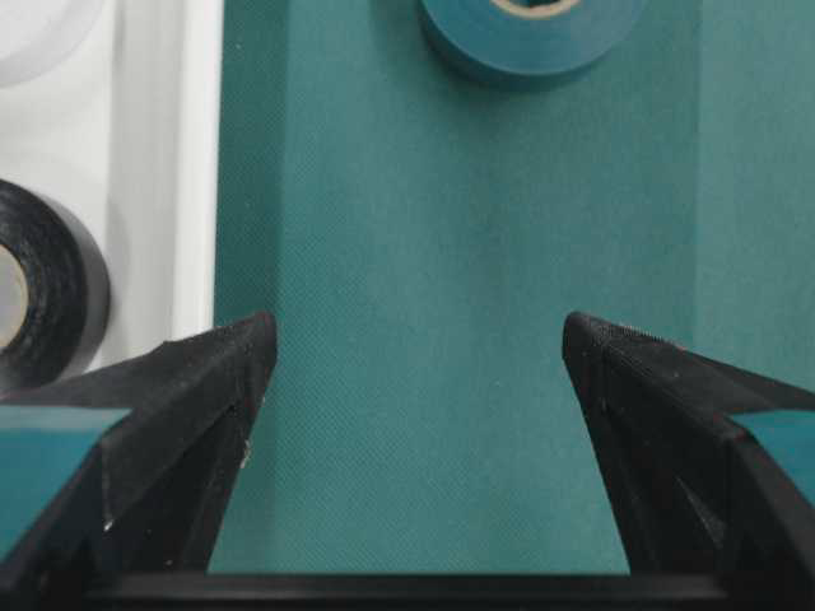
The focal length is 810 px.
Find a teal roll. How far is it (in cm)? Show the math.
Position in the image: (511, 43)
Edge pixels: (432, 43), (616, 43)
Apparent size = 616 - 432 = 184 px
True size ~ 5.4 cm
Depth = focal length * true size / apparent size = 810 * 5.4 / 184 = 23.8 cm
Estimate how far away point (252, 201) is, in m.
0.248
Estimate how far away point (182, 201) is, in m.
0.211
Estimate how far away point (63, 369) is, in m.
0.227
